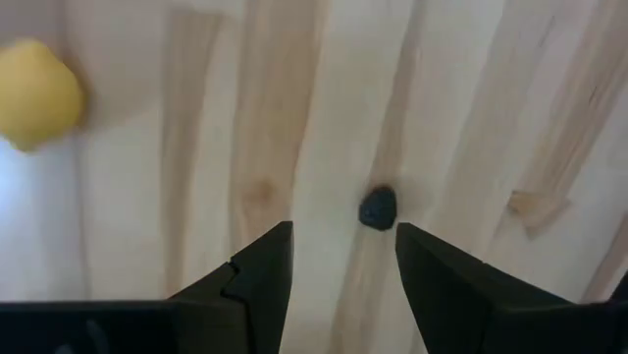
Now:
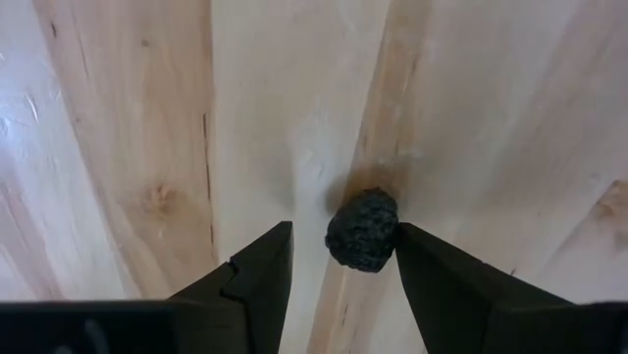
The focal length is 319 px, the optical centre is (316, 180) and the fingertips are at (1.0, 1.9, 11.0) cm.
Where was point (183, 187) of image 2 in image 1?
[278, 183]
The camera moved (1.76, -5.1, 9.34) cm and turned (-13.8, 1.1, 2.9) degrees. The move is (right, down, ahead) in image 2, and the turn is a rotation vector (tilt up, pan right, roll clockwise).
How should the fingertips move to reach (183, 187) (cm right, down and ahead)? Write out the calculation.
Match in image 1: (278, 183)
Lens distortion: small
With the camera's turn undone = (278, 183) rotated by (13.8, -1.1, -2.9) degrees = (269, 107)
Disparity in x = 269 - 183 = 86 px
Pixels from centre = 269 - 316 = -47 px
Depth = (focal length × move right - pixels from centre × move ahead) / disparity = (319 × 1.76 - (-47) × 9.34) / 86 = (561.44 - (-438.98)) / 86 = 1000.42 / 86 = 11.6 cm
Right of the camera = (x - centre x) × depth / focal length = (183 - 316) × 11.6 / 319 = -4.8 cm
Down from the camera = (y - centre y) × depth / focal length = (187 - 180) × 11.6 / 319 = 0.3 cm
From the fingertips = (right, down, depth) - fingertips = (-4.8, 0.3, 11.6) - (1.0, 1.9, 11.0) = (-5.8, -1.6, 0.6) cm
Between the fingers? no
